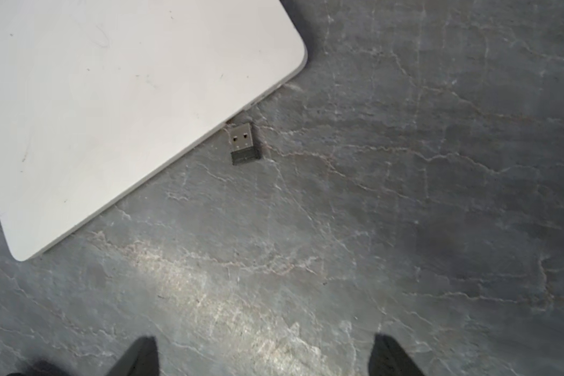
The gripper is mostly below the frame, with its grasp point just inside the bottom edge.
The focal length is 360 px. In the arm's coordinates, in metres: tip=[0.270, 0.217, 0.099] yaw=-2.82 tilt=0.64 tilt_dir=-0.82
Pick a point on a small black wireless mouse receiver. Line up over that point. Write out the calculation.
Small black wireless mouse receiver: pixel (243, 143)
Going straight down, the gripper lands at: (315, 286)
Error right in the picture ≈ -0.036 m
Error up in the picture ≈ 0.067 m
Picture right, in the arm's axes = (cos(yaw), sin(yaw)) = (cos(-2.82), sin(-2.82)) = (-0.949, -0.316)
Picture up, in the arm's axes = (-sin(yaw), cos(yaw)) = (0.316, -0.949)
Move = error right × picture right + error up × picture up = -0.036 × (-0.949, -0.316) + 0.067 × (0.316, -0.949) = (0.055, -0.052) m
Target = tip + move = (0.270, 0.217) + (0.055, -0.052) = (0.325, 0.165) m
Distance to move = √(0.055² + (-0.052)²) = 0.076 m
Lined up already (within 0.02 m)? 0.076 ≥ 0.02, so no
